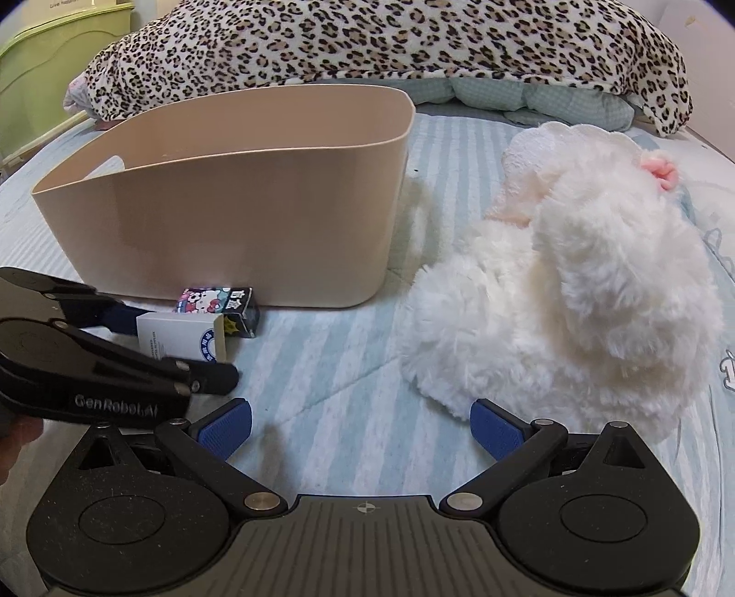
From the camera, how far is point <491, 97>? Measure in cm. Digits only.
52
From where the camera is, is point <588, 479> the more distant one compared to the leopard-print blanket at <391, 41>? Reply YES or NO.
NO
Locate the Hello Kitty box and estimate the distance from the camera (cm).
<220, 305>, 20 centimetres
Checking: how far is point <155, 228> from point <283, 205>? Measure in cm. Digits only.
8
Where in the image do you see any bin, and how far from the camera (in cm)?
<257, 229>, 17 centimetres
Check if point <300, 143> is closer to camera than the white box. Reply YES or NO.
NO
